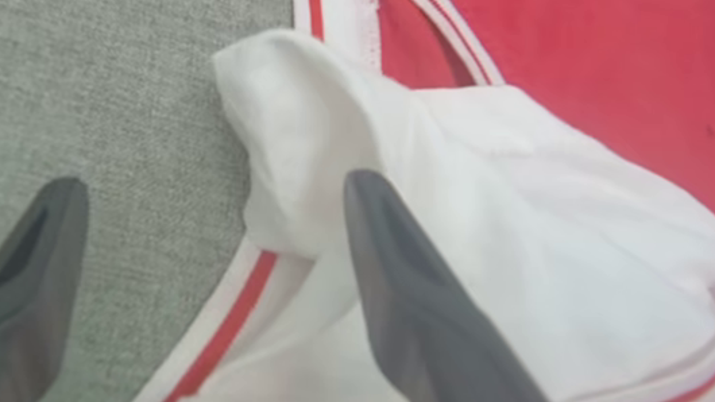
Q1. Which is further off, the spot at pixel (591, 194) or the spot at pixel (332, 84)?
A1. The spot at pixel (591, 194)

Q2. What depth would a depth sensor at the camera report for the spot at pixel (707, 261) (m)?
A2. 0.174 metres

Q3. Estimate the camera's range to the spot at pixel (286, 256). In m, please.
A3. 0.135 metres

